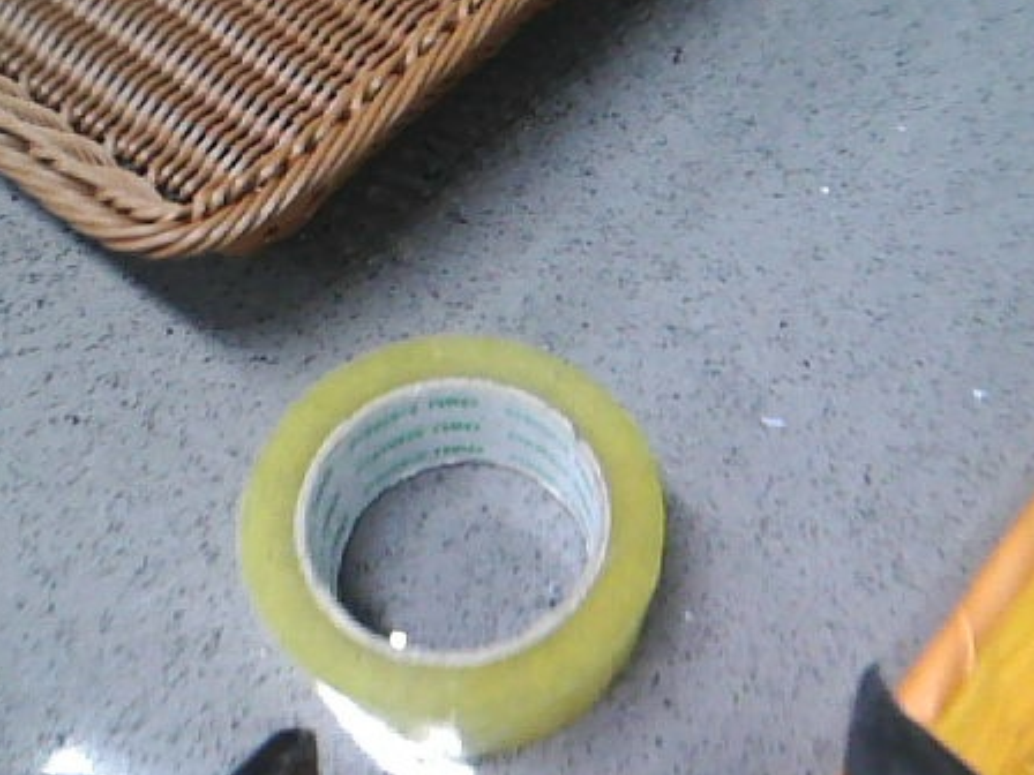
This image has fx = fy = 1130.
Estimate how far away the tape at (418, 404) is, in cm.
30.2
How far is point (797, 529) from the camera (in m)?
0.348
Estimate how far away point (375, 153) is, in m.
0.403
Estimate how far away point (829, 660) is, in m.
0.331
